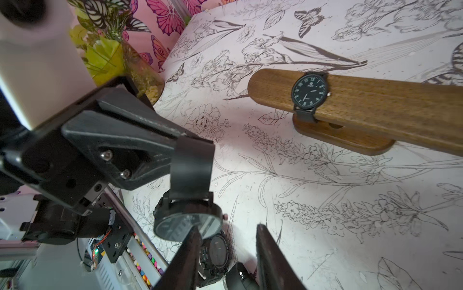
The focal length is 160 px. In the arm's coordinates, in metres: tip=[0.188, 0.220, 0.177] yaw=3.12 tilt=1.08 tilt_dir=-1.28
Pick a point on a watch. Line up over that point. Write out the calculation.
Watch: pixel (185, 218)
Spot straight below the gripper: (289, 241)
Gap right in the image ≈ -0.009 m
Gap up in the image ≈ 0.006 m
Image right, in the arm's axes = (cos(yaw), sin(yaw)) = (cos(3.12), sin(3.12)) = (-1.000, 0.022)
Image up, in the arm's axes = (-sin(yaw), cos(yaw)) = (-0.022, -1.000)
Move = gap right × image right + gap up × image up = -0.009 × (-1.000, 0.022) + 0.006 × (-0.022, -1.000) = (0.009, -0.006) m
New position = tip + move = (0.188, 0.220) + (0.009, -0.006) = (0.197, 0.214) m
Length of the move = √(0.009² + (-0.006)²) = 0.011 m
Lined up before the move (within 0.02 m)? 0.011 < 0.02, so yes
